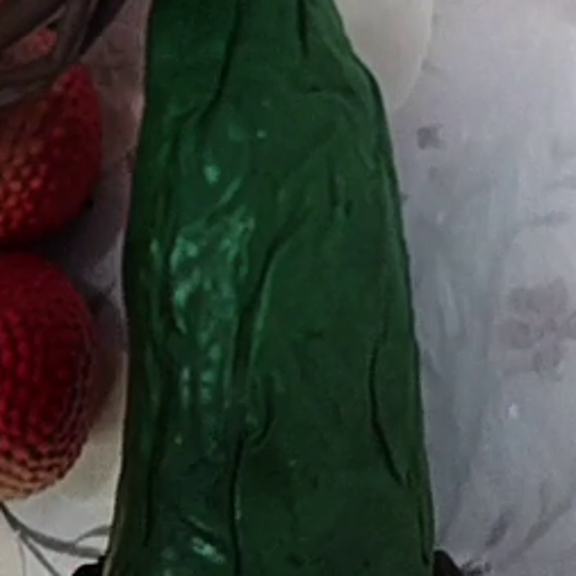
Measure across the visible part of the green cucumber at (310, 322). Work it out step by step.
True size ≈ 2.8 cm
Edge pixels: (130, 322), (413, 322)
Size in pixels = 413 − 130 = 283 px
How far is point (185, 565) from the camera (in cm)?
6.7
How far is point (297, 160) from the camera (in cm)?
7.6
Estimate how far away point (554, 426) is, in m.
0.096
